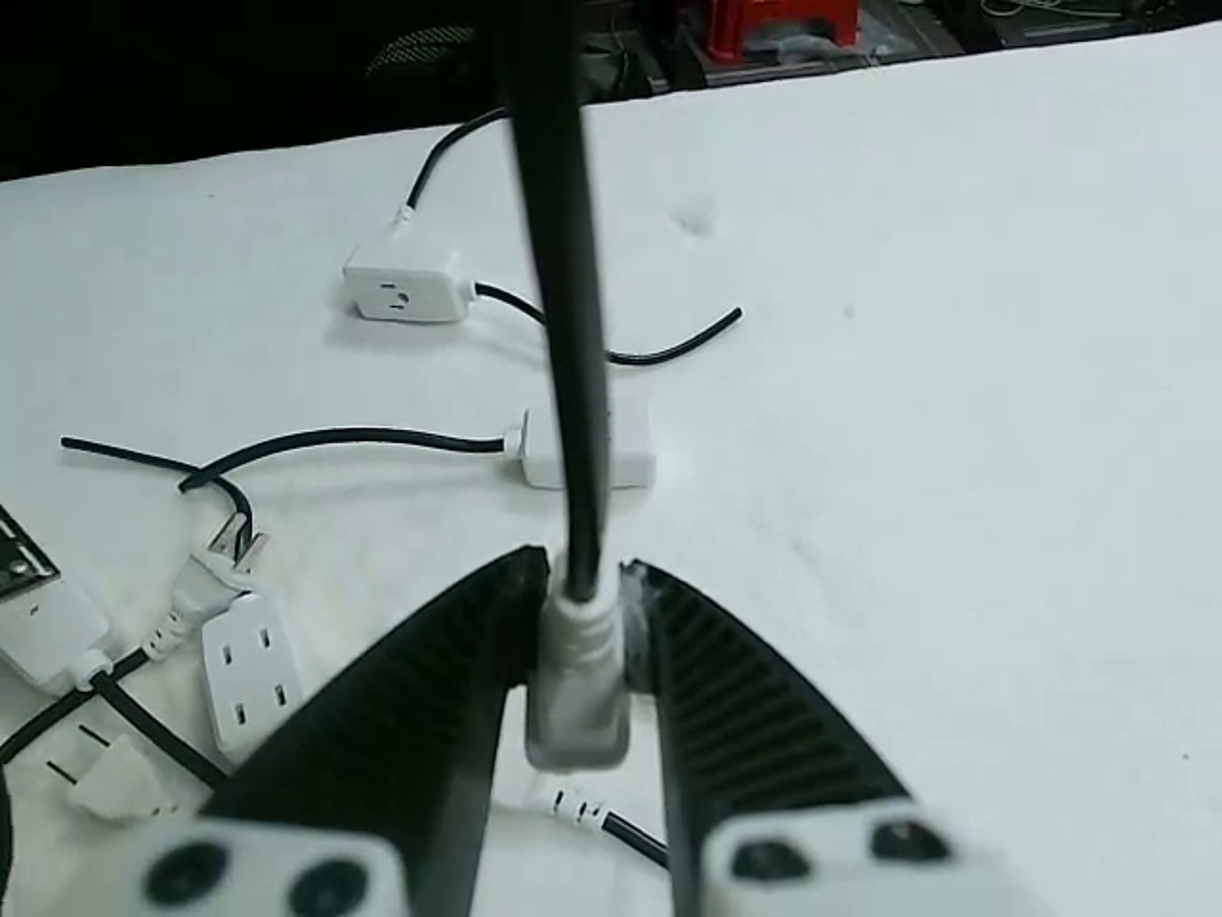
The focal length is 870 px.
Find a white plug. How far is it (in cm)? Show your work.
Location: (571, 698)
Edges: (537, 664), (625, 669)
Size in pixels = sqrt((625 - 537)^2 + (669 - 664)^2) = 88 px
Physical size: about 1.2 cm
Depth = focal length * physical size / size in pixels = 870 * 1.2 / 88 = 11.9 cm
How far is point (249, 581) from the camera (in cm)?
29.6
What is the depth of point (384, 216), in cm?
43.2
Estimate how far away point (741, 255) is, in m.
0.40
